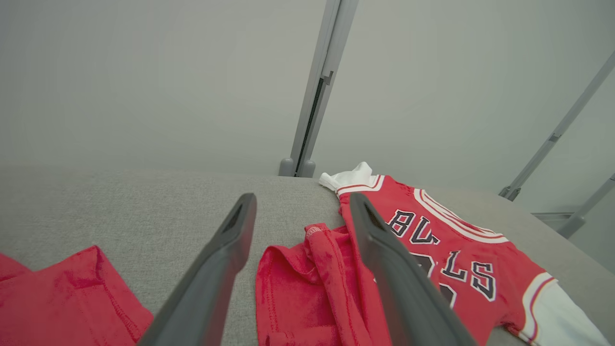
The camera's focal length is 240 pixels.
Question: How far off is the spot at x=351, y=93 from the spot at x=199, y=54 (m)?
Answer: about 0.382 m

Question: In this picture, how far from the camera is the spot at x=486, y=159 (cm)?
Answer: about 88.2 cm

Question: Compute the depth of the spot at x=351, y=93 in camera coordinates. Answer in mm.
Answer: about 636 mm

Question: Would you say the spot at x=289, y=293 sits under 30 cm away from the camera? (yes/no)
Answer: yes

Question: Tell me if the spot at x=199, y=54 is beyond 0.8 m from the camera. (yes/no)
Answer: no

